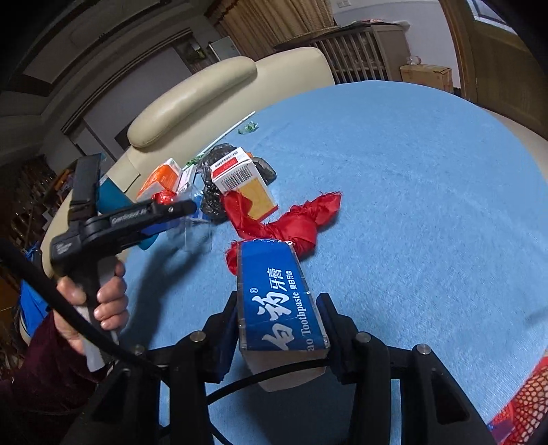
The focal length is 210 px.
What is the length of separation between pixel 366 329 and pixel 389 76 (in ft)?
6.936

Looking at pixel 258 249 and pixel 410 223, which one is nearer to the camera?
pixel 258 249

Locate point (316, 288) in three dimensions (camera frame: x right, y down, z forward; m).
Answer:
(0.034, 0.041, 0.178)

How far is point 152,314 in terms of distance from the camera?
9.83 inches

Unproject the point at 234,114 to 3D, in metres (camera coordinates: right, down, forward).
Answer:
(-0.154, -0.451, 0.646)

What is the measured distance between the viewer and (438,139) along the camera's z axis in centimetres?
21.4

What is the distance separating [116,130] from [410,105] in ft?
15.165

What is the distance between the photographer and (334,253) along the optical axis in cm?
19.1

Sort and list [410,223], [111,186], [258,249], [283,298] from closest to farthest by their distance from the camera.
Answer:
[283,298] < [258,249] < [410,223] < [111,186]

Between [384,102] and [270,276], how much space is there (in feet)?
1.490

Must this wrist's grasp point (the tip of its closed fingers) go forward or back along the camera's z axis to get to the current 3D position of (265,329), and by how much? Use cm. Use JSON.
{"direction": "back", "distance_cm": 3.8}

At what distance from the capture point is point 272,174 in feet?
0.990

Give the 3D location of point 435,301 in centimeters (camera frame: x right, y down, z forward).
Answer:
(12.1, 4.6, 12.3)

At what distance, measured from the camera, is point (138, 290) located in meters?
0.304

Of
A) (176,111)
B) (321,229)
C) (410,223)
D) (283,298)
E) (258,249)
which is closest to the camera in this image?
(283,298)

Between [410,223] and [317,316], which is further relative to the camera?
[410,223]

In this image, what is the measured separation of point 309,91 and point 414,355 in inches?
29.65

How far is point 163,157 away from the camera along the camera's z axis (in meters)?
0.602

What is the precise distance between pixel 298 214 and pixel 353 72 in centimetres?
222.2

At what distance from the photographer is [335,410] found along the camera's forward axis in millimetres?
109

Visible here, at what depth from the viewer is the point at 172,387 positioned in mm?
50

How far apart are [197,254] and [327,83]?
94.7cm

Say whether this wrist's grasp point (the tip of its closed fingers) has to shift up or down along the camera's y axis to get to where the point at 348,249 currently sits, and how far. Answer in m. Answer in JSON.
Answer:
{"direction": "up", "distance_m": 0.029}

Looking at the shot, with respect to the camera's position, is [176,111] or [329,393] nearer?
[329,393]

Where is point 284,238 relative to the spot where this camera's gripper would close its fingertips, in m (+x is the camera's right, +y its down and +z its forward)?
(0.005, -0.039, 0.054)

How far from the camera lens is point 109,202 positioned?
29.5cm

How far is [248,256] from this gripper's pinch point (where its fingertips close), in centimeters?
3.4
